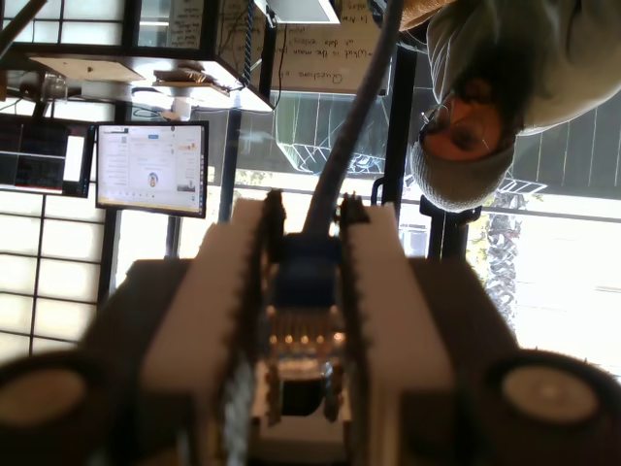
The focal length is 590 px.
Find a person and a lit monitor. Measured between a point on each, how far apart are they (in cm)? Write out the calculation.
Person: at (485, 108), depth ≈ 113.1 cm
Lit monitor: at (150, 168), depth ≈ 210.2 cm
Difference in the image plane ≈ 89.6 cm
Depth difference = 210.2 - 113.1 = 97.1 cm
Distance = √(difference in the image plane² + depth difference²) = √(89.6² + 97.1²) = 132.1 cm
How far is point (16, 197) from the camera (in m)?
2.527
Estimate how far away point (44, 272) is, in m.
2.524
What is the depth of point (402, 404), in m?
0.069
